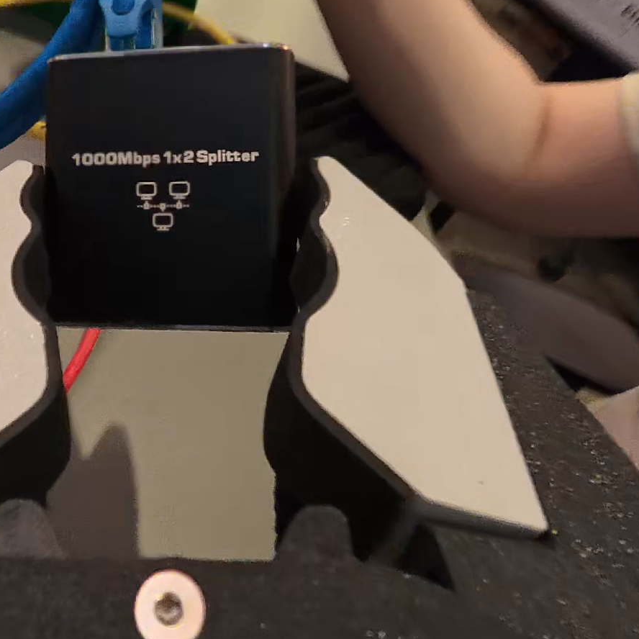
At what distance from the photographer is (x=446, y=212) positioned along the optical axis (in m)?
0.637

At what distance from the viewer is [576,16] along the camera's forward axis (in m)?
0.726

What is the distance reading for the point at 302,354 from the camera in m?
0.083

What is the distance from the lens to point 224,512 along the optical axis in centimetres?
21.3

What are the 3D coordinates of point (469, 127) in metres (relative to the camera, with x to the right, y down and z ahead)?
(0.090, -0.123, 0.377)

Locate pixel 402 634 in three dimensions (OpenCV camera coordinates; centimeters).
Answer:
(0.6, 2.5, 5.7)

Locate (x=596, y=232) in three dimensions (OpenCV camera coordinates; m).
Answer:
(0.176, -0.065, 0.438)

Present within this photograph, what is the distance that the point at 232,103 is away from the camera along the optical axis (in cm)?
10.8

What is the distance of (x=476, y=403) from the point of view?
83 mm

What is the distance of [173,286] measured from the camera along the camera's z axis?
0.369ft

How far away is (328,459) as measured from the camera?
7.4 cm

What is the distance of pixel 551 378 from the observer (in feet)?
0.291
